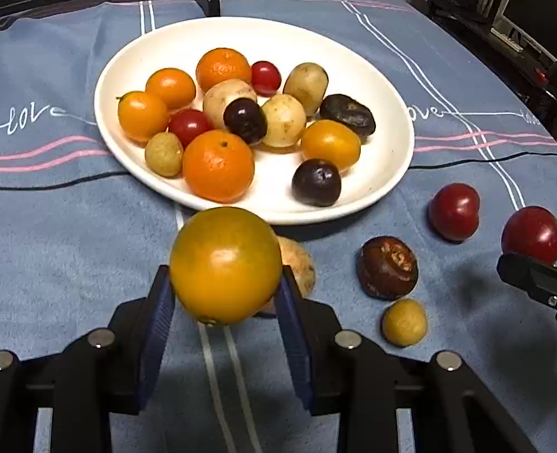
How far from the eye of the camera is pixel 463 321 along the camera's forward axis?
0.205 metres

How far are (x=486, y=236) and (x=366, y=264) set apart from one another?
133 mm

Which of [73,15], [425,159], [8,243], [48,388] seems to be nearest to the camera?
[48,388]

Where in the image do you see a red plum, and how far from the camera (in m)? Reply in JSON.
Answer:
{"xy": [453, 212], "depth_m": 0.222}

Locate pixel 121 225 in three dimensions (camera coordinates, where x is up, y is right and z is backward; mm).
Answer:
(-1, -95, -195)

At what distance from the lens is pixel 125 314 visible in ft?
0.288

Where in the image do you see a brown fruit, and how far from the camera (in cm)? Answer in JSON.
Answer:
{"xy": [386, 268], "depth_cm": 19.3}

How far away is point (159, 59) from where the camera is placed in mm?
270

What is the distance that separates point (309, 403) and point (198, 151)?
0.152m

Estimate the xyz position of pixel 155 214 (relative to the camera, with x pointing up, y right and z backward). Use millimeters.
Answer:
(6, -73, -195)

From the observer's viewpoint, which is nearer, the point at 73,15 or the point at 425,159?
the point at 425,159

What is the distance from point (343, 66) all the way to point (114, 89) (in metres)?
0.217

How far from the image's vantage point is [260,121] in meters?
0.211

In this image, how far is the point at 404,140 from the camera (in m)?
0.251

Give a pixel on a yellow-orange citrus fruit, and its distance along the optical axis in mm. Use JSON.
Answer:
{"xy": [226, 264], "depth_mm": 98}

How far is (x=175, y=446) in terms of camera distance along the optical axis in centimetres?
13.4

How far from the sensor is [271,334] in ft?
0.590

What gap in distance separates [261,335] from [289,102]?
0.500ft

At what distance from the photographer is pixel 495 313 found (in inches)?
8.36

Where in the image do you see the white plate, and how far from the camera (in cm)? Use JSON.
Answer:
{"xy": [391, 143], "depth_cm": 25.9}

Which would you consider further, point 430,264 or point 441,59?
point 441,59
